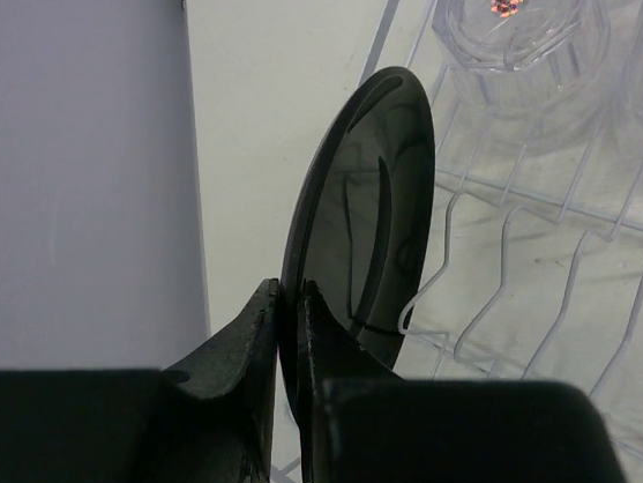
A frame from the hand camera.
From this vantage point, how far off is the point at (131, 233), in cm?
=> Approx. 41.3 cm.
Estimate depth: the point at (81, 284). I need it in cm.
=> Approx. 36.4 cm.
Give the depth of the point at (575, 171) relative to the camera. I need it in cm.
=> Approx. 27.2 cm.
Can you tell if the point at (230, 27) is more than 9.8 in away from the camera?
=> Yes.
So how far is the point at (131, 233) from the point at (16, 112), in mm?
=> Approx. 133 mm.
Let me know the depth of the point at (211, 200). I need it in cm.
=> Approx. 43.4 cm.
